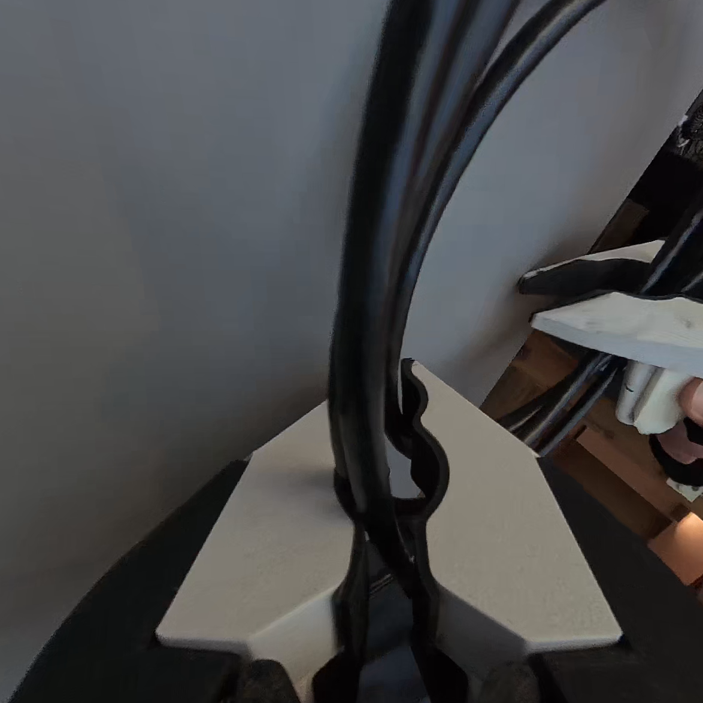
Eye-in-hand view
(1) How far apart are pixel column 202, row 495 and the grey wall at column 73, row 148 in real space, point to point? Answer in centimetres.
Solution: approx. 5.6 cm
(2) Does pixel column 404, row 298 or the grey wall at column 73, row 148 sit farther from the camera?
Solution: pixel column 404, row 298
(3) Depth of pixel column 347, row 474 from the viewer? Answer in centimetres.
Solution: approx. 7.4 cm
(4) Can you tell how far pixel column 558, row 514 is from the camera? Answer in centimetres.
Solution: approx. 7.6 cm
